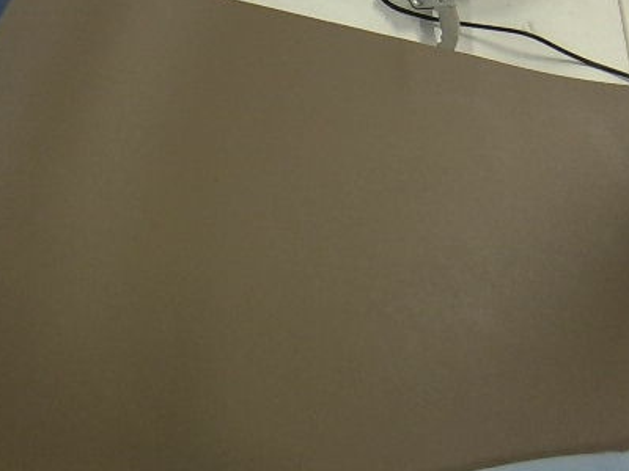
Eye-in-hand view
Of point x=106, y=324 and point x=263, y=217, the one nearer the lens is point x=106, y=324.
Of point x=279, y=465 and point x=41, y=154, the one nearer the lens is point x=279, y=465.
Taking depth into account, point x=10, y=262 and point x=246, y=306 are 9.1 centimeters apart.
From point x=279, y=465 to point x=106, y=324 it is 8.1 centimeters.
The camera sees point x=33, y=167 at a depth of 29.4 centimeters.
